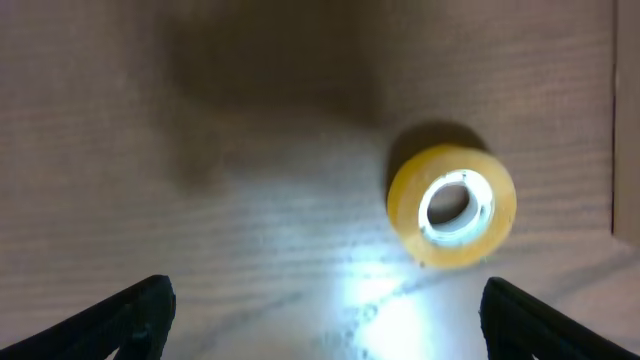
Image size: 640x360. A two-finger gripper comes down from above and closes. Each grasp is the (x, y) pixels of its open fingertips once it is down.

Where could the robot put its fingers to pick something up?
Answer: [[396, 264], [495, 135]]

